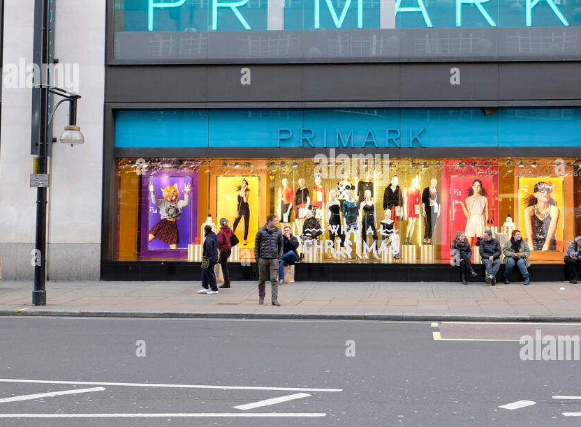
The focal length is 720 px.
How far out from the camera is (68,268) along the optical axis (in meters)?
20.6

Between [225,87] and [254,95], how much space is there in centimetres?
84

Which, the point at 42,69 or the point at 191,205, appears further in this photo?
the point at 191,205

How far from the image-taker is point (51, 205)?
67.8 feet

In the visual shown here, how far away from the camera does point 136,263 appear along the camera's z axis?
67.1ft

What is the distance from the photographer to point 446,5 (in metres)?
19.6

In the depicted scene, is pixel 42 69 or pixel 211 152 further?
pixel 211 152

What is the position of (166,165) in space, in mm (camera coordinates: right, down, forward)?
(-3471, -1371, 20673)

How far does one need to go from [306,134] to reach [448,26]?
494cm

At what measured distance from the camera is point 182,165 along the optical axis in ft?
67.5

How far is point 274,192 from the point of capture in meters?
20.2

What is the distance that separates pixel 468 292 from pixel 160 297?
7.23 m

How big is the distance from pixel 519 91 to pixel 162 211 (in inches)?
409

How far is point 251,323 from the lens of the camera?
1321 cm

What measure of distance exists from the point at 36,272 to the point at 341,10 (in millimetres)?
10588

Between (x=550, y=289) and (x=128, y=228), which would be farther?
(x=128, y=228)

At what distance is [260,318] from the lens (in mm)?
13871

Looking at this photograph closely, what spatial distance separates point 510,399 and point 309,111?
46.1ft

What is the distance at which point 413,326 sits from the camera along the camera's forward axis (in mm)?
12418

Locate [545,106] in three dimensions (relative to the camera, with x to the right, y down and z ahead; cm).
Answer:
(689, -290, 1901)

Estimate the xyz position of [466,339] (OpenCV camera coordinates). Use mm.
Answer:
(2668, 1910, 10780)
